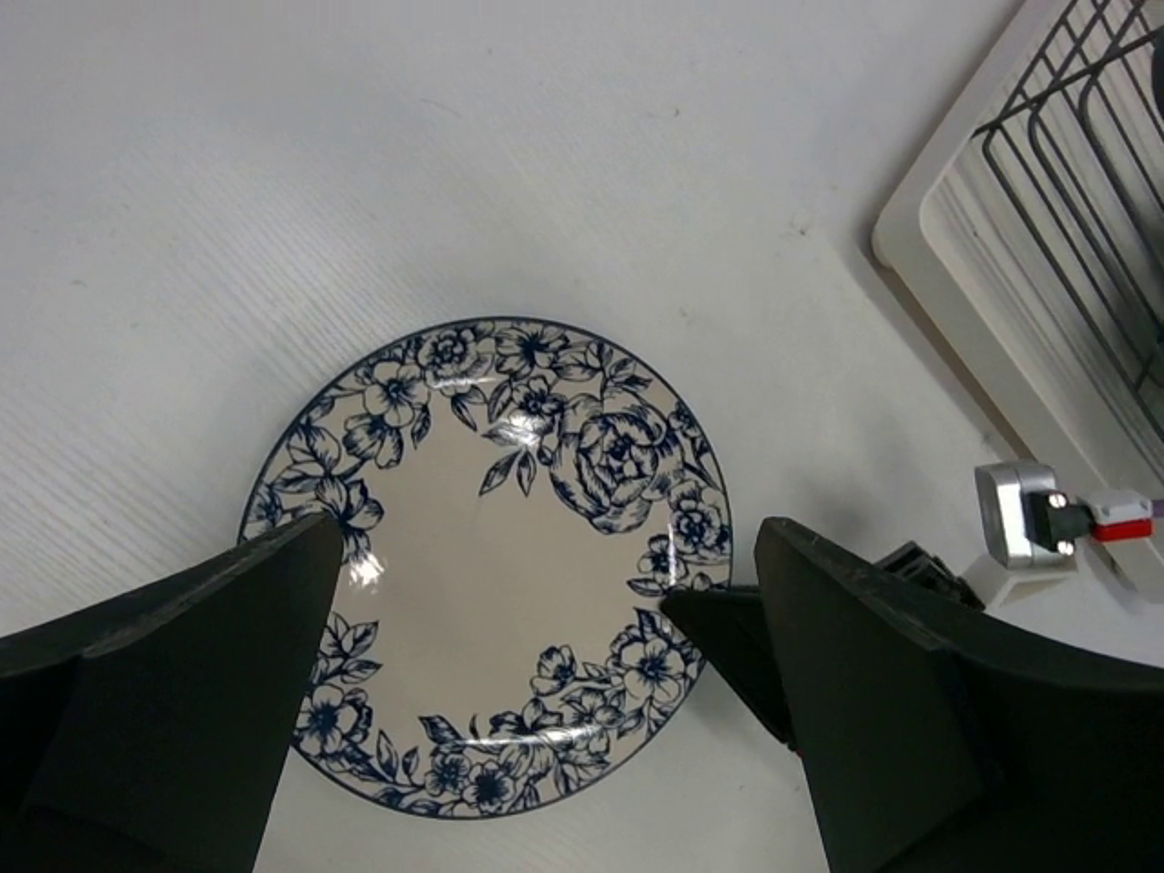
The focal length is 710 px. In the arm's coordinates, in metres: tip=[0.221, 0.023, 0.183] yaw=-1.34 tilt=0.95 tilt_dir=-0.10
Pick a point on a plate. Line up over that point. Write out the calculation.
Plate: at (510, 546)
Where the gripper would land: (400, 484)
Gap right in the image ≈ 0.049 m
Gap up in the image ≈ -0.029 m
Image right, in the arm's axes = (cos(yaw), sin(yaw)) = (cos(-1.34), sin(-1.34)) = (0.229, -0.973)
Image up, in the arm's axes = (-sin(yaw), cos(yaw)) = (0.973, 0.229)
Move = gap right · image right + gap up · image up = 0.049 · (0.229, -0.973) + (-0.029) · (0.973, 0.229) = (-0.017, -0.054) m
New position = tip + move = (0.221, 0.023) + (-0.017, -0.054) = (0.204, -0.031) m
Distance to move = √((-0.017)² + (-0.054)²) = 0.057 m
Lined up already (within 0.02 m)? 0.057 ≥ 0.02, so no
